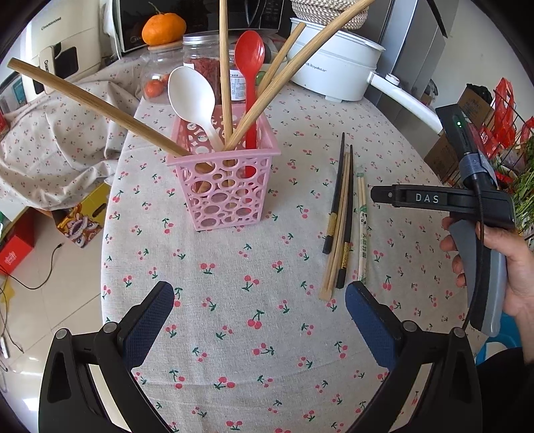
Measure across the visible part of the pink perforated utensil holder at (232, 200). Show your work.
True size ≈ 7.0 cm
Edge pixels: (174, 174), (270, 170)
Size in pixels = sqrt((270 - 174)^2 + (174 - 170)^2) = 96 px
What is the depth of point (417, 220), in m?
0.248
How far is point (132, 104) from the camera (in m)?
0.368
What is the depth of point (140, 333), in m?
0.068
